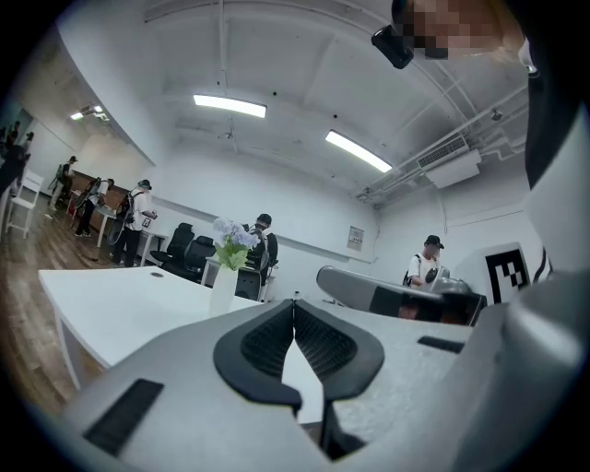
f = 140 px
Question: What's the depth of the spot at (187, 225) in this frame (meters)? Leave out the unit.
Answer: 2.44

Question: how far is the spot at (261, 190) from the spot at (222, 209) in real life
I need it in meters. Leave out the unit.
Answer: 0.90

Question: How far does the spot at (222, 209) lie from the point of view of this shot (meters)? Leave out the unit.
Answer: 2.65

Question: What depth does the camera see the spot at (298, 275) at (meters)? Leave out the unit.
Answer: 2.86

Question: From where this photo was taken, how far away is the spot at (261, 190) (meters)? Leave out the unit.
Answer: 2.86

